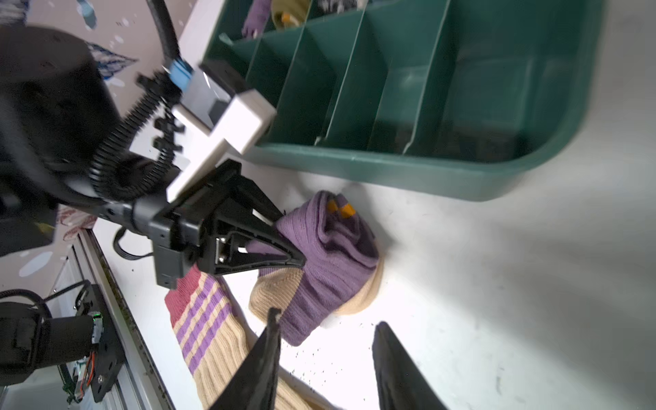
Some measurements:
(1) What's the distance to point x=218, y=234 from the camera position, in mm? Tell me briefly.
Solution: Looking through the camera, point x=218, y=234 is about 167 millimeters away.
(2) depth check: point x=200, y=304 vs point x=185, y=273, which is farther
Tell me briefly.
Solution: Of point x=200, y=304 and point x=185, y=273, the more remote from the camera is point x=200, y=304.
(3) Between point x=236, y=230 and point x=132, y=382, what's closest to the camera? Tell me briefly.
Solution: In the comparison between point x=236, y=230 and point x=132, y=382, the closer to the camera is point x=236, y=230.
